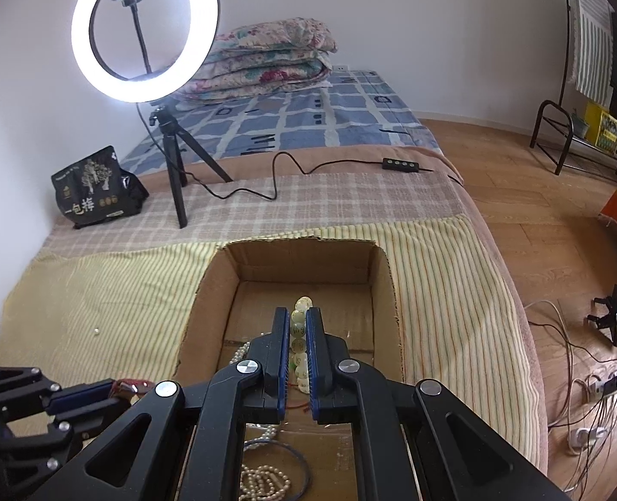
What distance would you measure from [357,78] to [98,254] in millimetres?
1264

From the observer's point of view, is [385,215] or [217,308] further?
[385,215]

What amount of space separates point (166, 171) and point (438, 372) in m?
0.648

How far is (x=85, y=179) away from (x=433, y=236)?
64.6 cm

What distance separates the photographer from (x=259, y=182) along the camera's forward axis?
455mm

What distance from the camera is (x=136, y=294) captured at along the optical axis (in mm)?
311

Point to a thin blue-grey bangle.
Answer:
[303, 472]

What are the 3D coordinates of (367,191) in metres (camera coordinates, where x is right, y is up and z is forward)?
(0.095, 0.095, 0.409)

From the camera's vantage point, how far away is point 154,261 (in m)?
0.350

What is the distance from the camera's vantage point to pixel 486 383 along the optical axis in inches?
7.65

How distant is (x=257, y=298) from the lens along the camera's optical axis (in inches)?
11.32

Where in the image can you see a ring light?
(144, 33)

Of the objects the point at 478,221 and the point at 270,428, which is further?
the point at 478,221

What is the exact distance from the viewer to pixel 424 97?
4.260ft

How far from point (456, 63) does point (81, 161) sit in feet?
5.856

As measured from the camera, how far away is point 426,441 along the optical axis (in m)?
0.052

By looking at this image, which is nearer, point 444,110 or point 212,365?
point 212,365

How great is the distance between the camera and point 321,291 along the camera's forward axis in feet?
0.934

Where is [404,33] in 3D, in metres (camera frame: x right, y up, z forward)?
(0.549, 1.191, 1.012)
